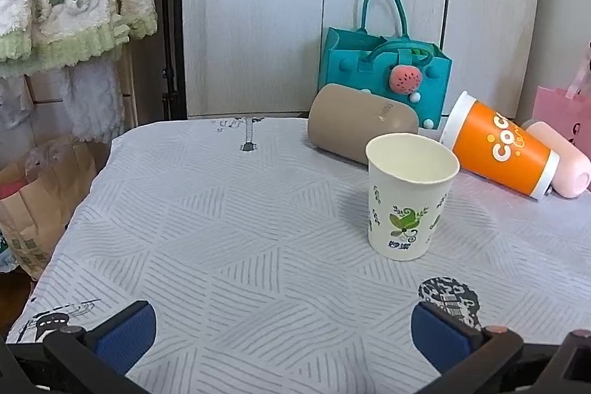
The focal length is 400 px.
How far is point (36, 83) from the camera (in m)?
1.012
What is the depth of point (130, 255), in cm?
29.1
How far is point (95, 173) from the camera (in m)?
1.030
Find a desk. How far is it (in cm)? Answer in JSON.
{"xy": [248, 255], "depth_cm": 29.9}
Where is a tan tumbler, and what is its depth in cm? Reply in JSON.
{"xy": [359, 121], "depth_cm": 39.1}
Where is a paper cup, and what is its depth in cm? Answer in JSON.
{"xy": [409, 194], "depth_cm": 25.8}
